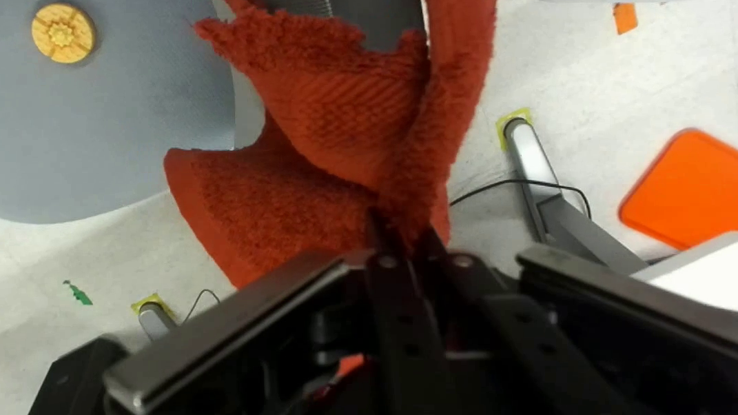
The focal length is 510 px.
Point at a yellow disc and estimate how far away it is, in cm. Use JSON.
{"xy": [63, 32], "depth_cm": 63.8}
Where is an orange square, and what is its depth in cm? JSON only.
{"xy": [692, 190], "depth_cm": 131.6}
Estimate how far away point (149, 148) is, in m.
0.728
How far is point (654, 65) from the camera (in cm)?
117.9
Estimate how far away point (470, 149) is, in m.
1.232
